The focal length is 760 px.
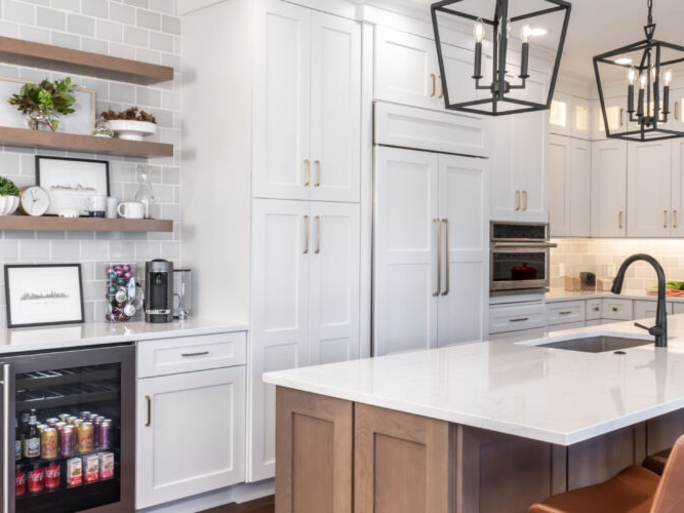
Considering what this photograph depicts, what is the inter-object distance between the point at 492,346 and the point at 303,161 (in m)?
1.48

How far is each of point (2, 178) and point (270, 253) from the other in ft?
4.22

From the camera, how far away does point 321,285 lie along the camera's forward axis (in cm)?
413

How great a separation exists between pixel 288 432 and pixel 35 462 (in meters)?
1.35

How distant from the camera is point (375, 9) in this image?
433 cm

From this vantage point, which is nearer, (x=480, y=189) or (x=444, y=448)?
(x=444, y=448)

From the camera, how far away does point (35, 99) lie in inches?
139

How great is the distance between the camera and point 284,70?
3950mm

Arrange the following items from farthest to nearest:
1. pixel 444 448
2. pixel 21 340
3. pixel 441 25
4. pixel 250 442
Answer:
pixel 441 25
pixel 250 442
pixel 21 340
pixel 444 448

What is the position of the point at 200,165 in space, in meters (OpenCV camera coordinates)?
(-0.77, -0.49, 4.16)

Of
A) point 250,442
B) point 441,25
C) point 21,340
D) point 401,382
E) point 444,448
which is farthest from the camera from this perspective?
point 441,25

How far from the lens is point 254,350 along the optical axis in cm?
385

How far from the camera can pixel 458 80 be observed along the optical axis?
15.9ft

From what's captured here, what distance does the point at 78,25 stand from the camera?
12.7 ft

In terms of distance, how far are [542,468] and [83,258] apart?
2556 millimetres

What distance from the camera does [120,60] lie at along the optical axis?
3.77m

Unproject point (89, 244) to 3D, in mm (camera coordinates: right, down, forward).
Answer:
(-1287, -60, 3920)

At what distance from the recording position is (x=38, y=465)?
3.21m

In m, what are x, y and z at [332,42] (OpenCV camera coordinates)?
(-0.05, -1.17, 4.17)

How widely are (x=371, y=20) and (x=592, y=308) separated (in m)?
3.32

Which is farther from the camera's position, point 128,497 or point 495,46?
point 128,497

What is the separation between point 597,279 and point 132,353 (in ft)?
16.2
